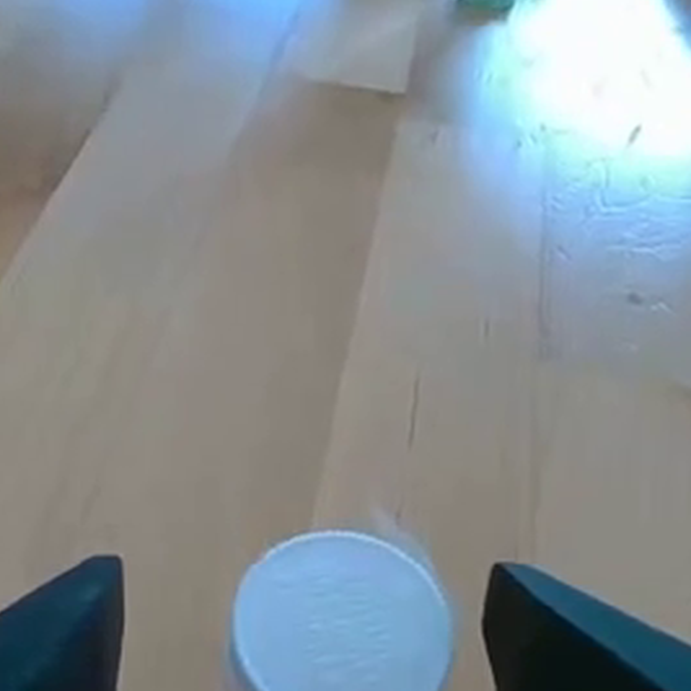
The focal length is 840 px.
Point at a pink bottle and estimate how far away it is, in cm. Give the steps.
Location: (342, 627)
Edges: (231, 684), (443, 684)
Span in pixels = 443 − 231 = 212 px
True span ≈ 2.4 cm
Distance from the camera = focal length × true span / span in pixels = 840 × 2.4 / 212 = 9.5 cm
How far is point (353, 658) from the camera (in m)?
0.095
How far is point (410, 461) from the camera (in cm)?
18.9
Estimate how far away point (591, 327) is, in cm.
21.8
